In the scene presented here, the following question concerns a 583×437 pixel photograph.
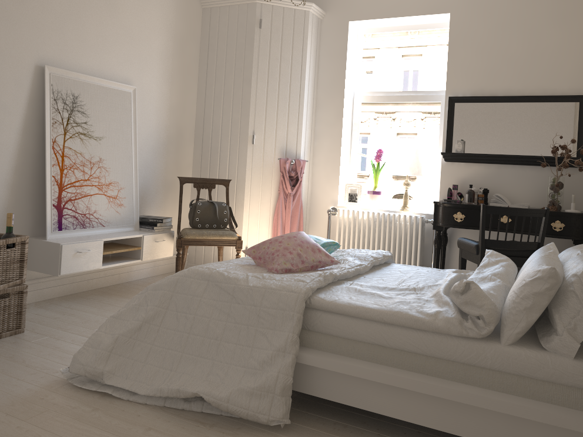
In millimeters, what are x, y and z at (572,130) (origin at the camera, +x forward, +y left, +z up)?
(4068, -2224, 695)

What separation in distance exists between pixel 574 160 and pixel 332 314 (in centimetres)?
290

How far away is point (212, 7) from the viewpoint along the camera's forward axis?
478cm

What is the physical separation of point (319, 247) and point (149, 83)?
251cm

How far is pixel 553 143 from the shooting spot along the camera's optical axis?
13.6 feet

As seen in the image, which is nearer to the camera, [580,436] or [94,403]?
[580,436]

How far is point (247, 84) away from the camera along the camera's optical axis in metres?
4.64

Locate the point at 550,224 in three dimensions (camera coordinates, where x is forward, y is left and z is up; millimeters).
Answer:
(3807, -1890, -38)

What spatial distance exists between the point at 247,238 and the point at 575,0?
337 cm

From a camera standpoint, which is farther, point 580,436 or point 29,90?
point 29,90

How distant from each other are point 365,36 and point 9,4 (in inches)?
127

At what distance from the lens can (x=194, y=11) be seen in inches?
186

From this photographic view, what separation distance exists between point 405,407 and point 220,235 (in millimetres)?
2447

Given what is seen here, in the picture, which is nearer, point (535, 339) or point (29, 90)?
point (535, 339)

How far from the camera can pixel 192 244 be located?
4.08 metres

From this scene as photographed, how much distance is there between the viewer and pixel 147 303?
2.46 meters

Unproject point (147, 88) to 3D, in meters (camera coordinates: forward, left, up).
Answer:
(4.30, 1.22, 1.10)

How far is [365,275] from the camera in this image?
107 inches

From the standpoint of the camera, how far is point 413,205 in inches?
194

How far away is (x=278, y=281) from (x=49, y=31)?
2.49 meters

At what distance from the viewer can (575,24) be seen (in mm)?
4007

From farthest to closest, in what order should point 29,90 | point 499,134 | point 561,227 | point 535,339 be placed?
point 499,134 → point 561,227 → point 29,90 → point 535,339

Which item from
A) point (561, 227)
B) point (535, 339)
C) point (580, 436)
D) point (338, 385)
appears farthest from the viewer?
point (561, 227)
